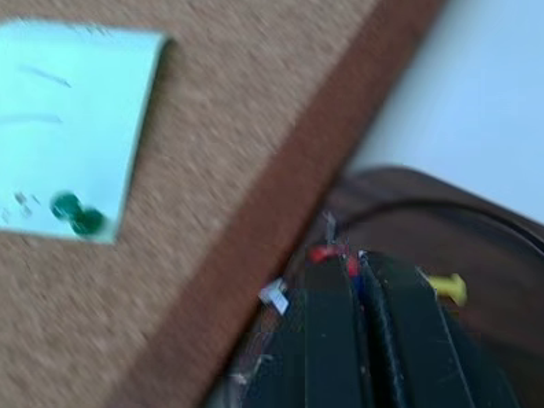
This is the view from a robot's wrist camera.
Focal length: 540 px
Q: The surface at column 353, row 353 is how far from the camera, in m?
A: about 0.07 m
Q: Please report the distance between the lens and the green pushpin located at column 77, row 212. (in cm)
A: about 13 cm
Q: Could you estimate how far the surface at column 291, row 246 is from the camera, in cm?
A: about 14 cm
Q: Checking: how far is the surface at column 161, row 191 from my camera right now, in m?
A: about 0.15 m
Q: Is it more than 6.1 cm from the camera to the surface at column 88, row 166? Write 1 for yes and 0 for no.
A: 1
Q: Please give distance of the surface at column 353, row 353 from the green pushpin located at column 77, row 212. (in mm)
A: about 91 mm
